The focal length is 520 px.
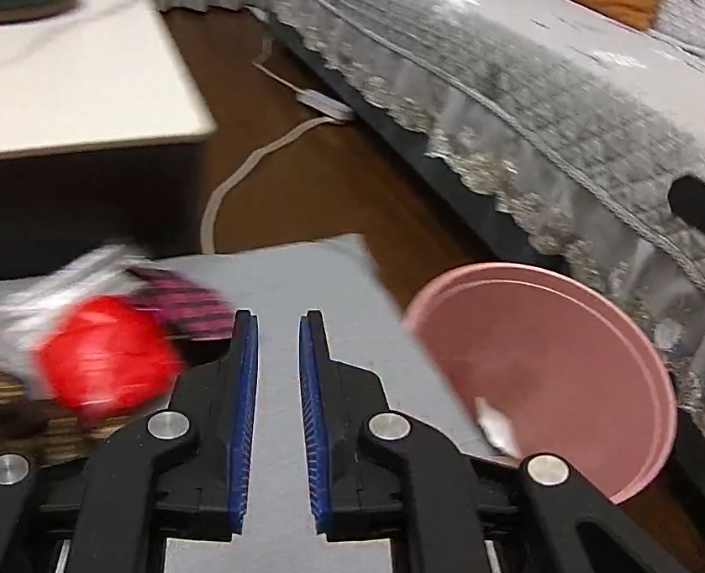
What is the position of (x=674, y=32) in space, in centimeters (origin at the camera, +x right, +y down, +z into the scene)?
(81.7, -56.2, 97.4)

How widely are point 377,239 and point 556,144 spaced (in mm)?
378

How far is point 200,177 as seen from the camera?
323 millimetres

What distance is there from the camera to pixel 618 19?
3.336 ft

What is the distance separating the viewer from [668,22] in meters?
0.983

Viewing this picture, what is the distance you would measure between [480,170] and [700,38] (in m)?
0.738

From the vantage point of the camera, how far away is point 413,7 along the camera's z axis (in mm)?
881

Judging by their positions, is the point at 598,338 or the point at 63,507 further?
the point at 598,338

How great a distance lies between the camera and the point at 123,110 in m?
0.299

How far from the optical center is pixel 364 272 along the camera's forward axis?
38.4 centimetres

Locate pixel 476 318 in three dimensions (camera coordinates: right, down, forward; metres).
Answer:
(0.120, 0.033, 0.492)

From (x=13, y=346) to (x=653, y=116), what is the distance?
2.232ft

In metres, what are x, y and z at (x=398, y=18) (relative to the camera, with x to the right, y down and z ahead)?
(0.105, -0.526, 0.929)

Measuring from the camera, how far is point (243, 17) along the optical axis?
6.203 feet

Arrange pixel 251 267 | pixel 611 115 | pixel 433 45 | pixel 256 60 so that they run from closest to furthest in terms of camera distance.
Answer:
pixel 251 267 → pixel 611 115 → pixel 433 45 → pixel 256 60

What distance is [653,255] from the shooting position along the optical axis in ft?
1.884

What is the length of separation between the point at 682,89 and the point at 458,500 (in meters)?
0.803

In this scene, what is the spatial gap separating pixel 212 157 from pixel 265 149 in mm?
124

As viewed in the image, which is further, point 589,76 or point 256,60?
point 256,60

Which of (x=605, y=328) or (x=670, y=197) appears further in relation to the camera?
(x=605, y=328)

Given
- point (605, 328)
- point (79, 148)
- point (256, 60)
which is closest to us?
point (79, 148)

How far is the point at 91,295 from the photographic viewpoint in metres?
0.291

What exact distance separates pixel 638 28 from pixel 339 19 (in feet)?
2.466
